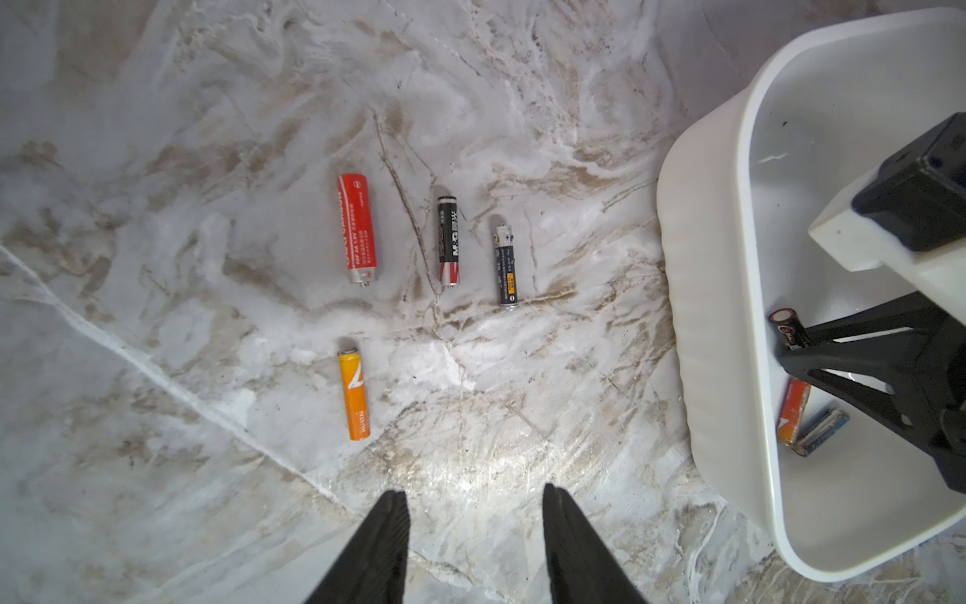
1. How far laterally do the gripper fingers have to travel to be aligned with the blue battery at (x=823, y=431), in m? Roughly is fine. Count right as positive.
0.24
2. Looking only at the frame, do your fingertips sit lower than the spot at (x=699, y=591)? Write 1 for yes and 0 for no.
0
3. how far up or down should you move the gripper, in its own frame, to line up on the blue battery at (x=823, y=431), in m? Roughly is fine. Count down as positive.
0.09
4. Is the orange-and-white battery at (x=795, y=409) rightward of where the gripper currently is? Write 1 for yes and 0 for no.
1
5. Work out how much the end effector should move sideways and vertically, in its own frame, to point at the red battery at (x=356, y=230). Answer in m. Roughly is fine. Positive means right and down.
[-0.06, -0.05]
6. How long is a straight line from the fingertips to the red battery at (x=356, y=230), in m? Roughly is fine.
0.12
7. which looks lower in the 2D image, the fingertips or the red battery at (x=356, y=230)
the fingertips
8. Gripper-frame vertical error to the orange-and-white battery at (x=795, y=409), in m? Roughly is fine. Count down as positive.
0.07
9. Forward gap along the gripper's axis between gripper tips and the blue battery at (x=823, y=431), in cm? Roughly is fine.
11
